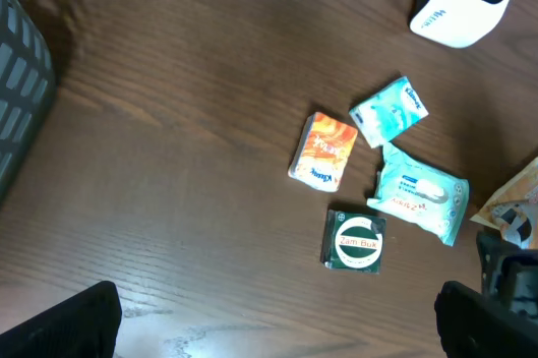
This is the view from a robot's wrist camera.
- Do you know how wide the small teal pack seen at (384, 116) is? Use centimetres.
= 5.1
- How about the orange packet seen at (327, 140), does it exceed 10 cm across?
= No.
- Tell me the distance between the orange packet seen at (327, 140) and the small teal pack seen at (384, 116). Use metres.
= 0.074
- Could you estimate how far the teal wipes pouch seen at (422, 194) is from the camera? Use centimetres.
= 37.0
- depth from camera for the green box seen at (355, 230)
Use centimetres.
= 35.9
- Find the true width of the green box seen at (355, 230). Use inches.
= 2.6
